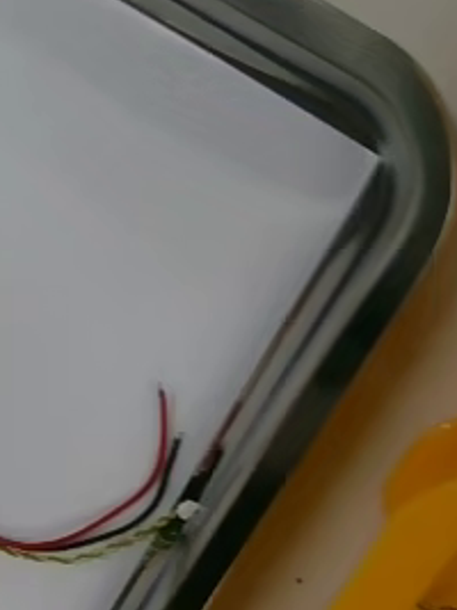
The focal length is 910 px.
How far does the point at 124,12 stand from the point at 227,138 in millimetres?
44

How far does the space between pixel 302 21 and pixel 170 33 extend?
51mm

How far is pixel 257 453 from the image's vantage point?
0.242m

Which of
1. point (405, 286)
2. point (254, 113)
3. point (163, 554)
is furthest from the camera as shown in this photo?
point (163, 554)

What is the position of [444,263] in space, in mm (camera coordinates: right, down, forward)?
(60, -11, 255)

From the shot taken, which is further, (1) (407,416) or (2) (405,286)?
(1) (407,416)

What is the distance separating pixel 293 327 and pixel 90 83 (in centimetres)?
9.0

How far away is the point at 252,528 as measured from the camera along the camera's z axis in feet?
0.807

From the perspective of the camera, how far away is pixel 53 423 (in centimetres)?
28.2

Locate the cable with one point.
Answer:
(23, 544)

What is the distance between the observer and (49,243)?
27.1cm

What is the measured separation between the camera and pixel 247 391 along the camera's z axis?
267mm

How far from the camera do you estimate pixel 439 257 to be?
10.04 inches

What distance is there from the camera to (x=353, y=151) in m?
0.248

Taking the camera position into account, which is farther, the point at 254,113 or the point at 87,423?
the point at 87,423

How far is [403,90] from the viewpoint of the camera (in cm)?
21.8

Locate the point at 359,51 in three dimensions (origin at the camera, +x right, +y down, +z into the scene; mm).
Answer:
(31, -59, 216)

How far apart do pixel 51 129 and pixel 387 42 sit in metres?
0.102
